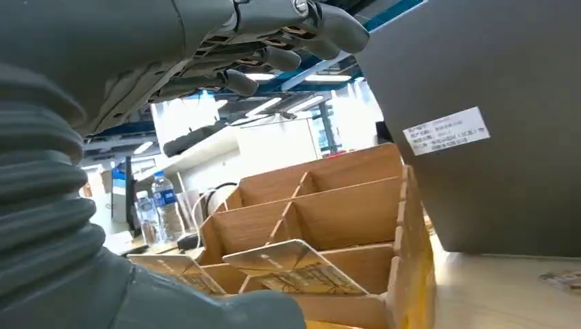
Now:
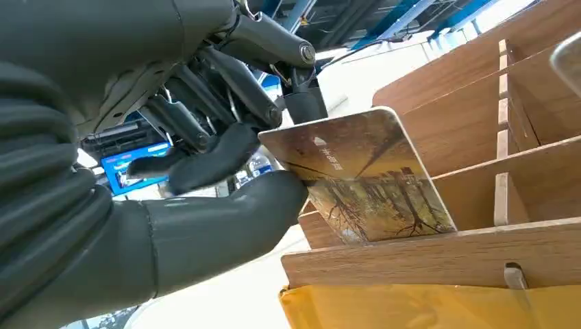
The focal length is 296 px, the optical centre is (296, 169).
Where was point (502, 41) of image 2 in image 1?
[305, 173]
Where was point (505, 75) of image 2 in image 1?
[290, 203]
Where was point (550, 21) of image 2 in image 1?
[328, 169]
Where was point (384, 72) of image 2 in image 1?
[274, 139]
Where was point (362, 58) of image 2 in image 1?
[262, 125]
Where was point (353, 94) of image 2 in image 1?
[247, 153]
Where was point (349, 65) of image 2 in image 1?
[247, 129]
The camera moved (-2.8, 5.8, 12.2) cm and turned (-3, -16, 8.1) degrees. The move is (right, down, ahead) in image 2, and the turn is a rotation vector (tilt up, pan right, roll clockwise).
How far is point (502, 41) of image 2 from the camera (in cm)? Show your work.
In image 1: (305, 173)
Lens distortion: small
With the camera's turn undone = (305, 173) rotated by (3, 16, -8.1) degrees = (390, 150)
Disparity in x = 390 - 502 = -112 px
Pixels from centre = 390 - 296 = 94 px
Depth = (focal length * move right - pixels from centre * move ahead) / disparity = (296 * (-2.8) - 94 * 12.2) / (-112) = (-828.8 - 1146.8) / (-112) = -1975.6 / (-112) = 17.6 cm
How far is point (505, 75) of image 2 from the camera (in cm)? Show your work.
In image 1: (290, 203)
Lens distortion: small
With the camera's turn undone = (290, 203) rotated by (3, 16, -8.1) degrees = (378, 183)
Disparity in x = 378 - 505 = -127 px
Pixels from centre = 378 - 296 = 82 px
Depth = (focal length * move right - pixels from centre * move ahead) / disparity = (296 * (-2.8) - 82 * 12.2) / (-127) = (-828.8 - 1000.4) / (-127) = -1829.2 / (-127) = 14.4 cm
